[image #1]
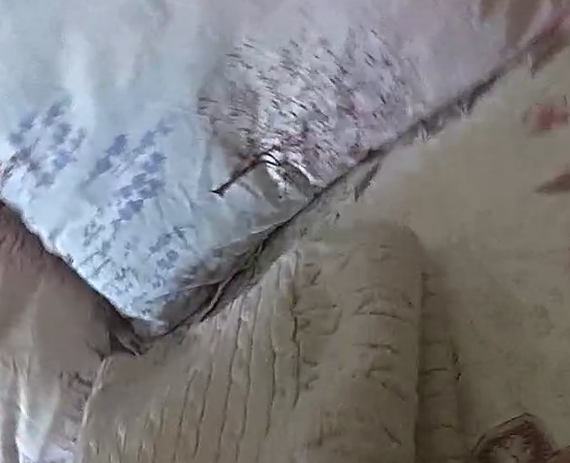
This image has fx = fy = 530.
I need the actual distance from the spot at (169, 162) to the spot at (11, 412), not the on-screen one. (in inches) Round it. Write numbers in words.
Ten inches.

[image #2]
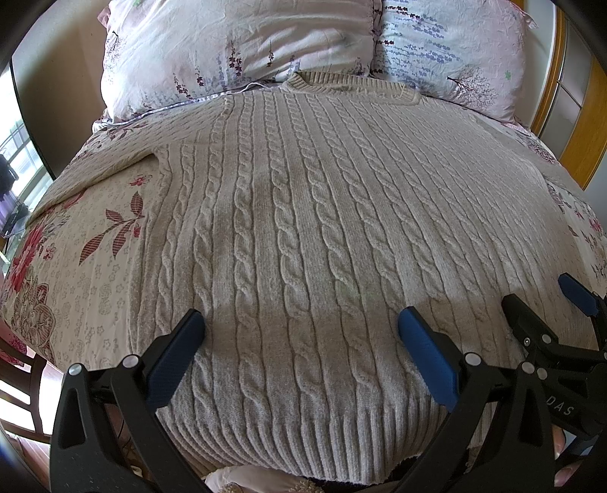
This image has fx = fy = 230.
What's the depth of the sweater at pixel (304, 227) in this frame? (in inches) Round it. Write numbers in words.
Five inches.

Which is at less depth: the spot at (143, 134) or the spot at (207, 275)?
The spot at (207, 275).

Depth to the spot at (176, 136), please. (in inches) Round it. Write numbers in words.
Nine inches.

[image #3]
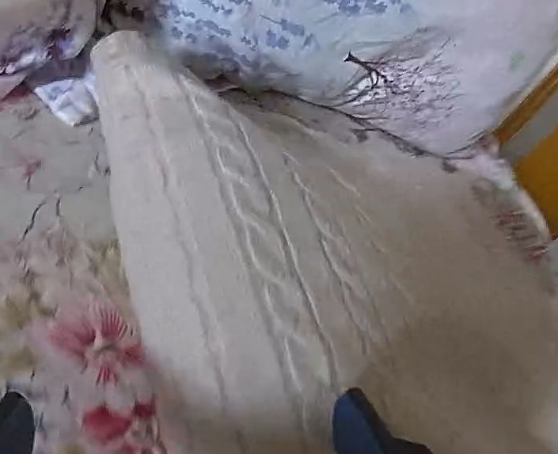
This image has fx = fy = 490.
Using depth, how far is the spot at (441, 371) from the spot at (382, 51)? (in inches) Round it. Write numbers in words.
Eight inches.

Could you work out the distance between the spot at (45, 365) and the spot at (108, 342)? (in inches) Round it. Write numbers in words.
One inch.

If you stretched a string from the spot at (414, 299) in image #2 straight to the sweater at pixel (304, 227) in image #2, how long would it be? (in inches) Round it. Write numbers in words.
Three inches.

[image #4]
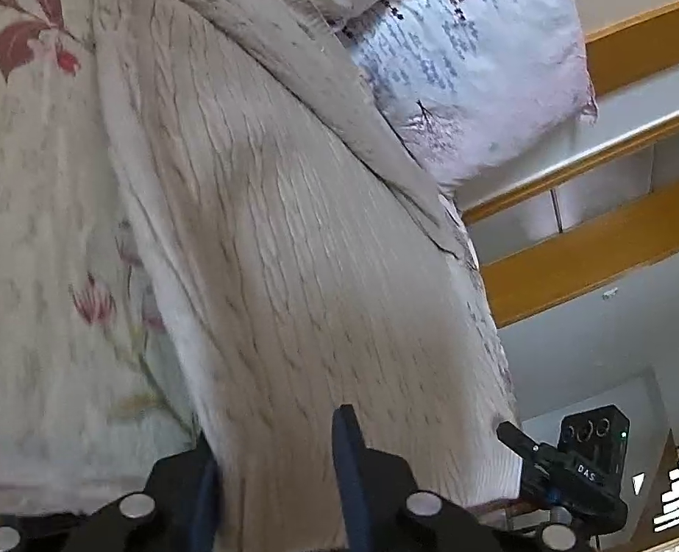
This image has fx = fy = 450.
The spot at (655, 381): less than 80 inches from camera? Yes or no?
No.

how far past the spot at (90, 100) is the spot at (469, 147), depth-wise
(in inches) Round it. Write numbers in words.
Twenty-two inches.

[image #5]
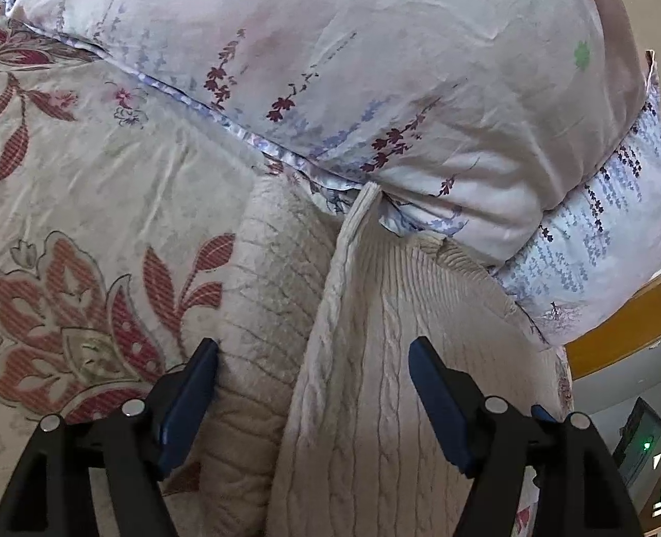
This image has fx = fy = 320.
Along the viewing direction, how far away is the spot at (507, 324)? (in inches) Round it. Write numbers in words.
Thirteen inches.

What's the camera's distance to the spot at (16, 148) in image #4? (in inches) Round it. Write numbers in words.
Four inches.

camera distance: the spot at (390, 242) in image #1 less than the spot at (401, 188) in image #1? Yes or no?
Yes.

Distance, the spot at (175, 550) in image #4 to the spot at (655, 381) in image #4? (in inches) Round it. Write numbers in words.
Two hundred one inches.

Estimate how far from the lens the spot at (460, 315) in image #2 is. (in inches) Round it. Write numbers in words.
Four inches.

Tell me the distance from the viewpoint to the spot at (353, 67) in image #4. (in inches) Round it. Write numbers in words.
Nineteen inches.

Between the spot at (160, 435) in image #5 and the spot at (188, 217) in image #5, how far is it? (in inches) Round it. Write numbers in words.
Four inches.

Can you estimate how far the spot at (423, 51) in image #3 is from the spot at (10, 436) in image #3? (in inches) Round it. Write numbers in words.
Fourteen inches.

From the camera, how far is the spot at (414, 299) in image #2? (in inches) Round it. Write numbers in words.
Four inches.

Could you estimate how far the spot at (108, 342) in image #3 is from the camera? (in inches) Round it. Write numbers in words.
Six inches.

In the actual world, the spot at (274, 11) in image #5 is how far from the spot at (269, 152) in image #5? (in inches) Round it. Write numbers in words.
Four inches.

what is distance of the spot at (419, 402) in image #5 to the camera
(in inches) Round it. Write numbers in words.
Seven inches.

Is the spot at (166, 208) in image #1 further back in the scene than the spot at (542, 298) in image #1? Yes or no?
Yes.

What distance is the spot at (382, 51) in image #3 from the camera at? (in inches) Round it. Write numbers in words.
Thirteen inches.

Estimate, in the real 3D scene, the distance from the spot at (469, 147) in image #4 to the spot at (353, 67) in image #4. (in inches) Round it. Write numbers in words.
Eleven inches.

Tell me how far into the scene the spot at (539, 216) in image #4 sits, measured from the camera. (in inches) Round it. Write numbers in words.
Seventy-three inches.

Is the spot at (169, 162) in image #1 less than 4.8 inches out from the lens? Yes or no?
No.

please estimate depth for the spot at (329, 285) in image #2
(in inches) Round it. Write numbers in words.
Four inches.

